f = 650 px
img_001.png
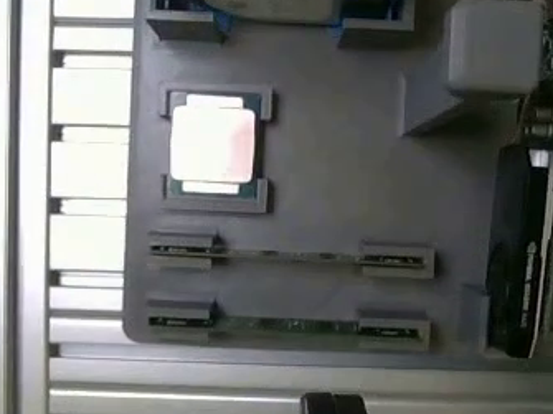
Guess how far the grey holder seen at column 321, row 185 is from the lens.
34.3cm

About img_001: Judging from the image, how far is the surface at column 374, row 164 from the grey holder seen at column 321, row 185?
3.0cm

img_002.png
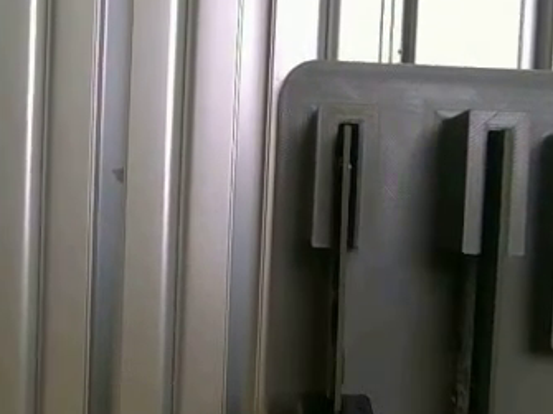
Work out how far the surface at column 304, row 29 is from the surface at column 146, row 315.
9.4cm

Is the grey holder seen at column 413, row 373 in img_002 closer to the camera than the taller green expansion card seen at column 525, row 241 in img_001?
yes

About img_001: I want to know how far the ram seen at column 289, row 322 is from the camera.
34.7cm

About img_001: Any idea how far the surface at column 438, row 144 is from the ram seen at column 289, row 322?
12.3cm

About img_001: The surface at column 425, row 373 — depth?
35.0cm

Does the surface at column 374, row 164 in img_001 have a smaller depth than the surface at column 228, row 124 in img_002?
no

